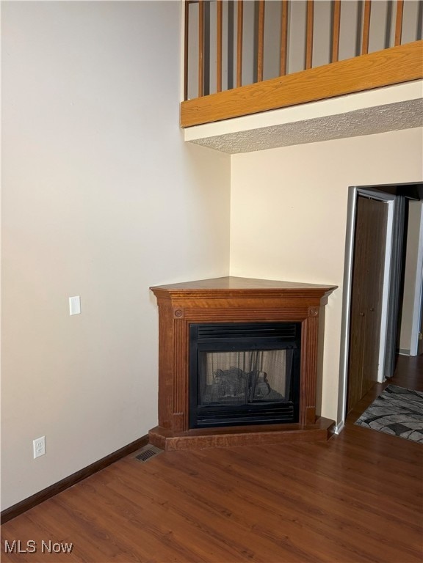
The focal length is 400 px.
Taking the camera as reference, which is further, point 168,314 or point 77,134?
point 168,314

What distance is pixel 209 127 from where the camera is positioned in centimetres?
283

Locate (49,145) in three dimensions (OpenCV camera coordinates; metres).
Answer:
(-0.87, -0.73, 2.16)

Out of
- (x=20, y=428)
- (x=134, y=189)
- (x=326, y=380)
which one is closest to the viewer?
(x=20, y=428)

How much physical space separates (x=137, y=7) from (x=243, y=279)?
6.77ft

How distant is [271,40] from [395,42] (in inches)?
81.9

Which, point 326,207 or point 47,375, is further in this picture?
point 326,207

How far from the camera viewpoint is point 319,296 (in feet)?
9.61

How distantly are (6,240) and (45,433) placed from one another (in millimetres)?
1100

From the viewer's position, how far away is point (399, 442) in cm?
301

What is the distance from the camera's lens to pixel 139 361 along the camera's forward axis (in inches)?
111

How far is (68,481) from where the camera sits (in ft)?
7.84

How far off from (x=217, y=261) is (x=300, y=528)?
204 cm

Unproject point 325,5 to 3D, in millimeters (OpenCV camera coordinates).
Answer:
(1004, -2432, 3523)

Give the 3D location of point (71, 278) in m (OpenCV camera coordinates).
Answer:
(-0.81, -0.01, 2.32)

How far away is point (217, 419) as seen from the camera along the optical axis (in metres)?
2.98

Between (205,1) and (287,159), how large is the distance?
4.58 feet

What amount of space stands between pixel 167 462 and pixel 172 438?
0.64 ft

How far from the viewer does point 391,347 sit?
4363 millimetres

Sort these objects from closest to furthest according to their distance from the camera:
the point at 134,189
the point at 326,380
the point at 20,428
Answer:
the point at 20,428 → the point at 134,189 → the point at 326,380

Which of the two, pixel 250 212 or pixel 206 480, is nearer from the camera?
pixel 206 480

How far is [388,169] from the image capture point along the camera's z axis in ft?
9.00

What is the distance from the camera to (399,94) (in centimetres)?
208
